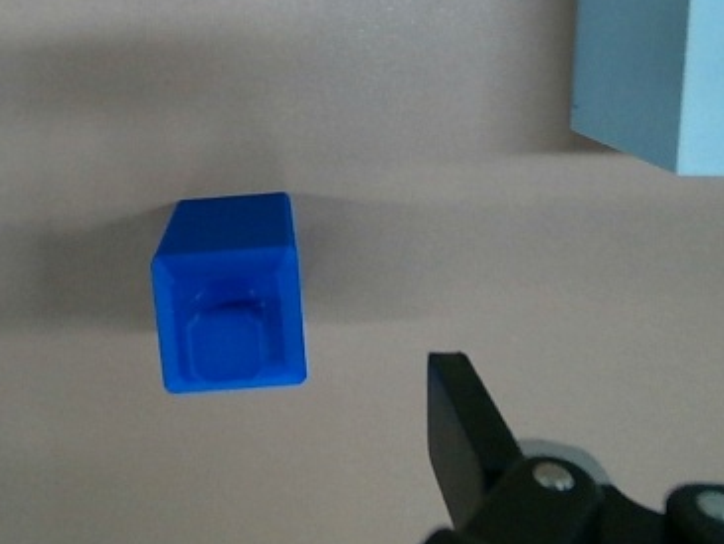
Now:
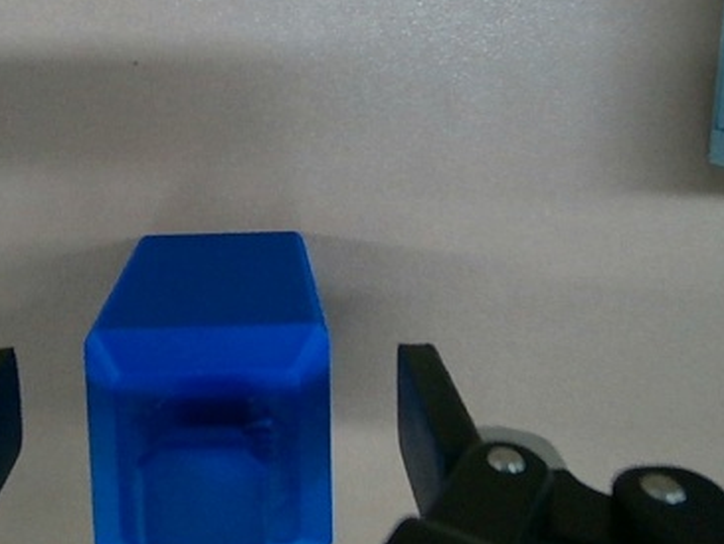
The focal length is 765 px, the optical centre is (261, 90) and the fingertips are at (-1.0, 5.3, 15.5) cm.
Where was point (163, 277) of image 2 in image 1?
[197, 224]
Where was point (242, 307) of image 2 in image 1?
[246, 239]
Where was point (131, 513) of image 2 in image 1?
[185, 360]
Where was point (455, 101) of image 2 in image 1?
[390, 97]
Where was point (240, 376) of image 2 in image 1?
[246, 277]
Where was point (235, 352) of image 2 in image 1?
[242, 263]
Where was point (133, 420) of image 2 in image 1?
[183, 306]
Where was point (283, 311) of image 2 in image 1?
[272, 239]
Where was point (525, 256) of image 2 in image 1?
[441, 202]
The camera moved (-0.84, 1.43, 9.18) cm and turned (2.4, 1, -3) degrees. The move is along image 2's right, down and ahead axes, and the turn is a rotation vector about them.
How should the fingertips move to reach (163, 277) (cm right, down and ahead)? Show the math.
In image 1: (197, 224)
Lens distortion: small, but there's too little parallax to triangulate reliably
Depth by eye ~ 17.2 cm
Right of the camera = (x - centre x) * depth / focal length = (163 - 261) * 17.2 / 765 = -2.2 cm
Down from the camera = (y - centre y) * depth / focal length = (277 - 90) * 17.2 / 765 = 4.2 cm
From the fingertips = (right, down, depth) - fingertips = (-2.2, 4.2, 17.2) - (-1.0, 5.3, 15.5) = (-1.2, -1.1, 1.7) cm
Between the fingers? no
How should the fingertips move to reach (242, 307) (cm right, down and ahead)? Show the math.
In image 1: (246, 239)
Lens distortion: small
Without the rotation = (246, 239) rotated by (-2.4, -1, 3) degrees = (224, 271)
Disparity in y = 271 - 307 = -36 px
Pixels from centre = 271 - 90 = 181 px
Depth = (focal length * move down - pixels from centre * move ahead) / disparity = (765 * 1.43 - 181 * 9.18) / (-36) = (1093.95 - 1661.58) / (-36) = -567.63 / (-36) = 15.8 cm
Right of the camera = (x - centre x) * depth / focal length = (242 - 261) * 15.8 / 765 = -0.4 cm
Down from the camera = (y - centre y) * depth / focal length = (307 - 90) * 15.8 / 765 = 4.5 cm
From the fingertips = (right, down, depth) - fingertips = (-0.4, 4.5, 15.8) - (-1.0, 5.3, 15.5) = (0.6, -0.8, 0.3) cm
Between the fingers? yes
